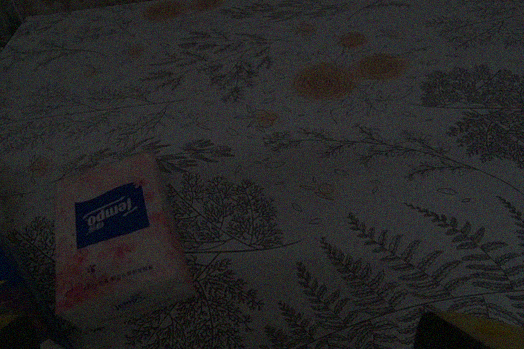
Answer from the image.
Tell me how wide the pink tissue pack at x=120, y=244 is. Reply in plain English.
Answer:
5.2 centimeters wide.
